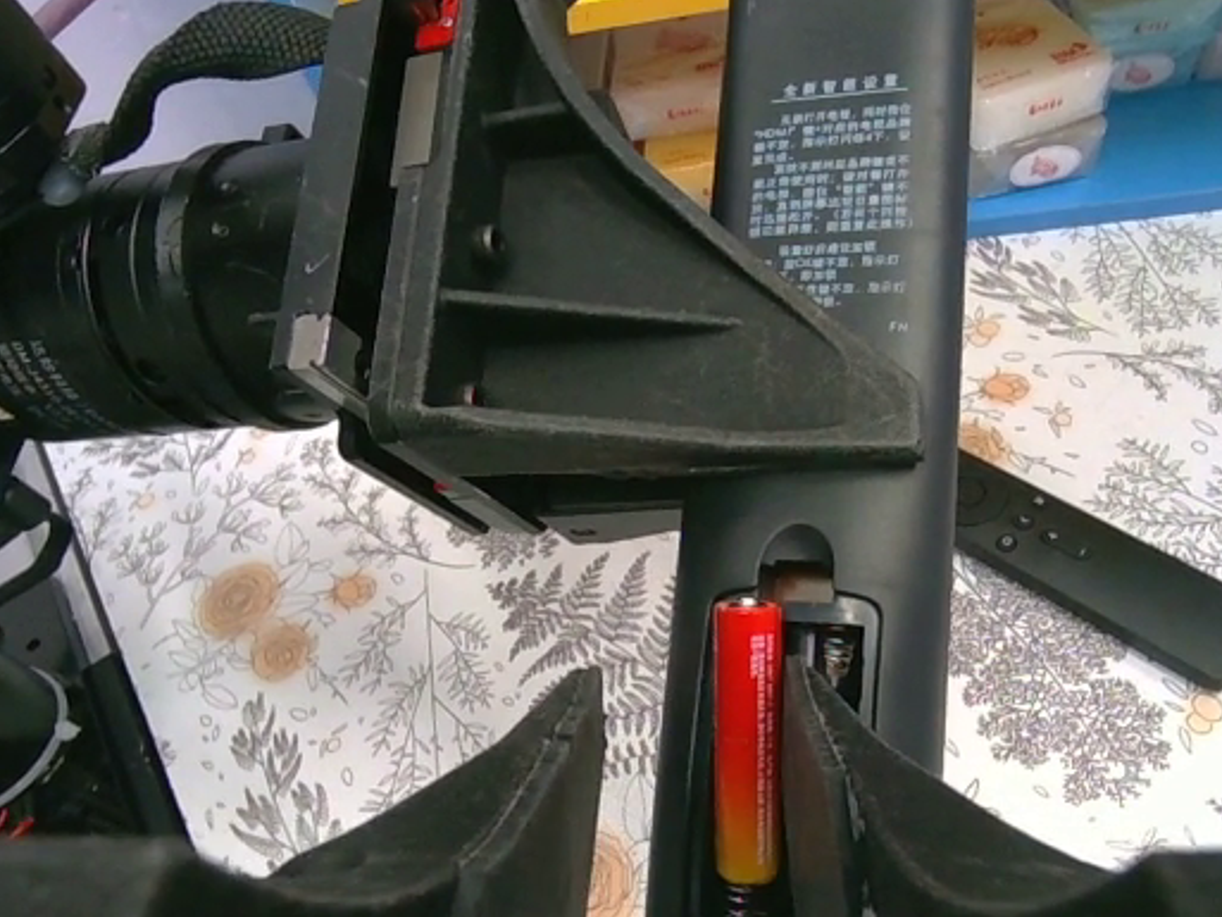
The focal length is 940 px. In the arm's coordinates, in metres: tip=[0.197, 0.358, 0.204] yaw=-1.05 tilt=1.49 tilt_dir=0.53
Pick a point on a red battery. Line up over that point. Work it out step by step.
Red battery: at (746, 739)
Spot straight below the gripper: (694, 695)
Gap right in the picture: about 0.008 m
Gap up in the picture: about -0.010 m
Picture right, in the arm's axes = (cos(yaw), sin(yaw)) = (cos(-1.05), sin(-1.05)) = (0.498, -0.867)
Picture up, in the arm's axes = (-sin(yaw), cos(yaw)) = (0.867, 0.498)
Move = gap right * picture right + gap up * picture up = 0.008 * (0.498, -0.867) + (-0.010) * (0.867, 0.498) = (-0.005, -0.012) m
Goal = tip + move = (0.197, 0.358) + (-0.005, -0.012) = (0.192, 0.346) m
Distance to move = sqrt((-0.005)^2 + (-0.012)^2) = 0.013 m
Lined up already (within 0.02 m)? 0.013 < 0.02, so yes
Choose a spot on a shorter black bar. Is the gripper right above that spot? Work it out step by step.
Shorter black bar: at (1106, 572)
Spot straight below the gripper: (694, 695)
Gap right in the picture: about 0.123 m
Gap up in the picture: about 0.128 m
Picture right, in the arm's axes = (cos(yaw), sin(yaw)) = (cos(-1.05), sin(-1.05)) = (0.498, -0.867)
Picture up, in the arm's axes = (-sin(yaw), cos(yaw)) = (0.867, 0.498)
Move = gap right * picture right + gap up * picture up = 0.123 * (0.498, -0.867) + 0.128 * (0.867, 0.498) = (0.172, -0.043) m
Goal = tip + move = (0.197, 0.358) + (0.172, -0.043) = (0.369, 0.315) m
Distance to move = sqrt(0.172^2 + (-0.043)^2) = 0.177 m
Lined up (within 0.02 m)? 0.177 >= 0.02, so no
